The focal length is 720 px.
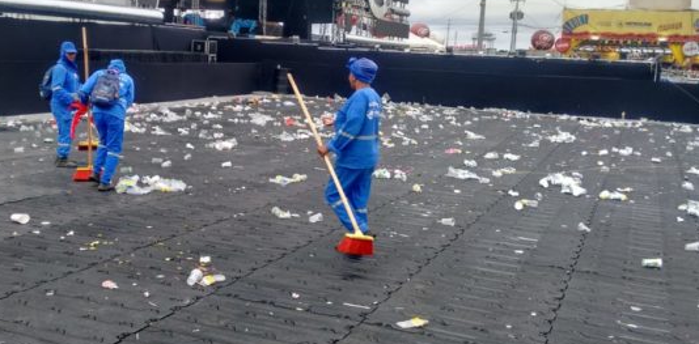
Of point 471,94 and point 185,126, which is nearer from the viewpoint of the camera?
point 185,126

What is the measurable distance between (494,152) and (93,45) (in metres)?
12.4

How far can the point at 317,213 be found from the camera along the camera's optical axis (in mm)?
8641

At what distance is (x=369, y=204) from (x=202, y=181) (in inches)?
102

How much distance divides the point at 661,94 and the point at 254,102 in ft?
42.9

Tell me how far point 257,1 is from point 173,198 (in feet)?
105

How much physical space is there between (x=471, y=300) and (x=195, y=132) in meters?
11.1

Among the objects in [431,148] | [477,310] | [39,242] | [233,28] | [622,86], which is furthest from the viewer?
[233,28]

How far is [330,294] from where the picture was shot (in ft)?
19.1

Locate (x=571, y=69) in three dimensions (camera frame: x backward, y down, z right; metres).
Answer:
(-24.95, -3.45, 7.46)

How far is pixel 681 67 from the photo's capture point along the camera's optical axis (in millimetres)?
41141

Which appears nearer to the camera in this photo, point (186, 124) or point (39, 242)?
point (39, 242)

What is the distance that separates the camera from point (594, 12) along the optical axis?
43.4m

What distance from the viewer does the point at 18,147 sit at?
12579 millimetres

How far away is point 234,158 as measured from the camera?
12.7 metres

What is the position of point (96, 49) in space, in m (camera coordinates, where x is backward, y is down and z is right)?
(-20.55, -3.59, -7.39)

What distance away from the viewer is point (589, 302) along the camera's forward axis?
19.8 ft

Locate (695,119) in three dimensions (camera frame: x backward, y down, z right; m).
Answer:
(-23.36, -1.64, 10.76)

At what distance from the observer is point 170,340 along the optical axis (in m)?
4.69

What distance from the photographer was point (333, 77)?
27292mm

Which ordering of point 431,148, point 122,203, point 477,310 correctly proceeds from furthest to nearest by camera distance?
point 431,148 → point 122,203 → point 477,310

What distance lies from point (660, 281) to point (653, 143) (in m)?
12.1
